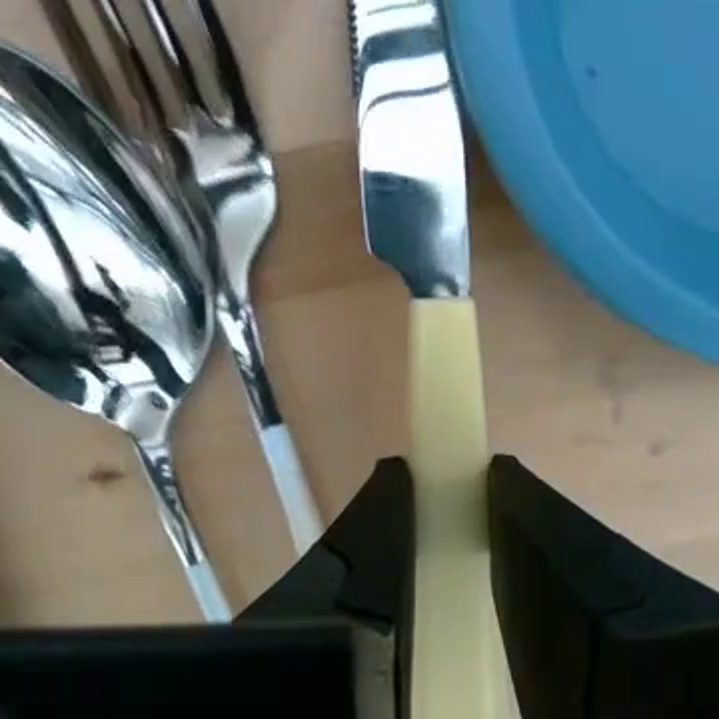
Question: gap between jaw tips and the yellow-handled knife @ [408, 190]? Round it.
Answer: ~0.05 meters

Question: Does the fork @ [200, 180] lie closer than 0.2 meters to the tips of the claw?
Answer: Yes

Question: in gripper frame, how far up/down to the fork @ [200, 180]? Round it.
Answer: 0.05 meters up

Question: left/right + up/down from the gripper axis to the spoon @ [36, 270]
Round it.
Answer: 0.07 meters to the left, 0.03 meters up

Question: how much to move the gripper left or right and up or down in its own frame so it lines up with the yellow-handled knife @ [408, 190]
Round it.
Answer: 0.01 meters to the left, 0.05 meters up

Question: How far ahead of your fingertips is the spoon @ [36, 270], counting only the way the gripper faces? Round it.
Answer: ~0.02 meters

